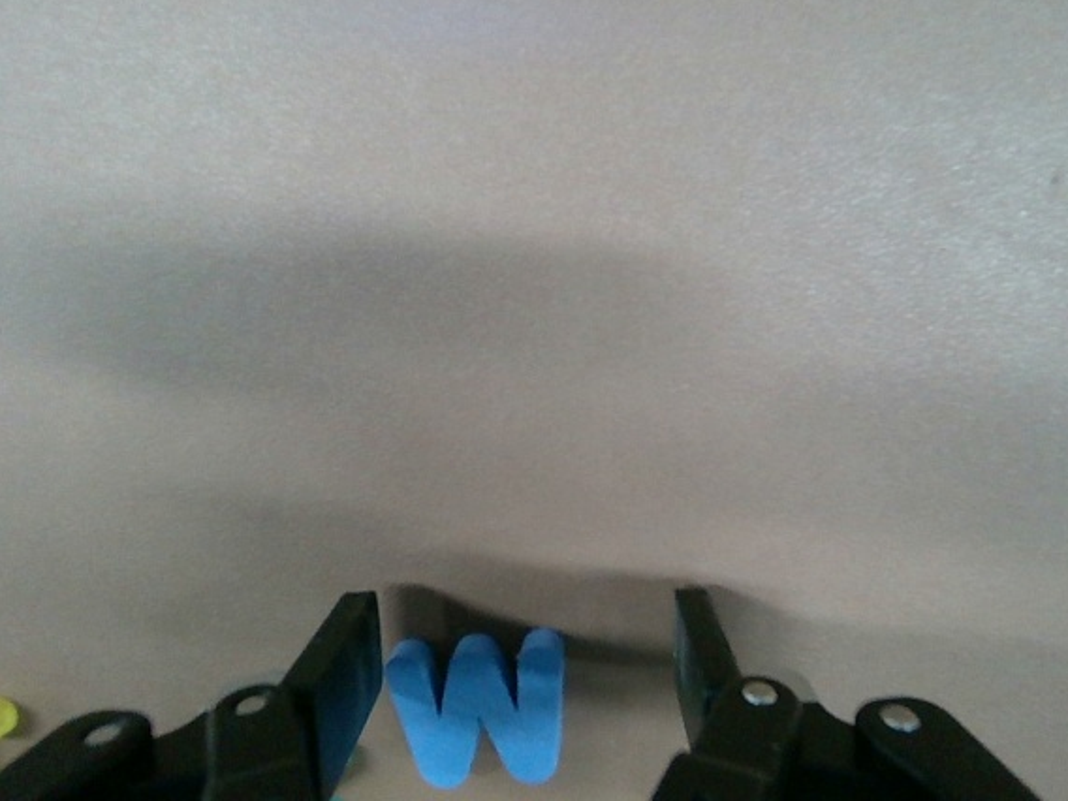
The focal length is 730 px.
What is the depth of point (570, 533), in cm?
15.5
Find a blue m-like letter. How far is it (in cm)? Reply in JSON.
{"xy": [518, 711], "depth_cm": 15.1}
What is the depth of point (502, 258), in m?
0.149
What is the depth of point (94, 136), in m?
0.154
